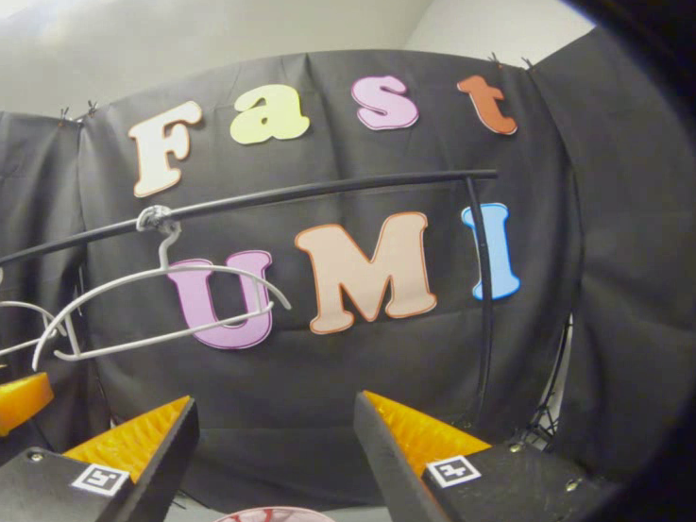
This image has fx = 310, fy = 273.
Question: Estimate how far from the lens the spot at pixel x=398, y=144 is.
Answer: 32.9 inches

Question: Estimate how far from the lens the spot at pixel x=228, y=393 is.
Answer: 29.3 inches

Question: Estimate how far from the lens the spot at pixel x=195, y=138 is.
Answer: 30.8 inches

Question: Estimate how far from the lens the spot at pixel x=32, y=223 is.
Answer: 20.3 inches

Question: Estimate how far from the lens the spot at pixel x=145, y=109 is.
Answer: 30.4 inches

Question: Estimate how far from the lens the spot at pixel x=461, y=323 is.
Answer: 32.0 inches

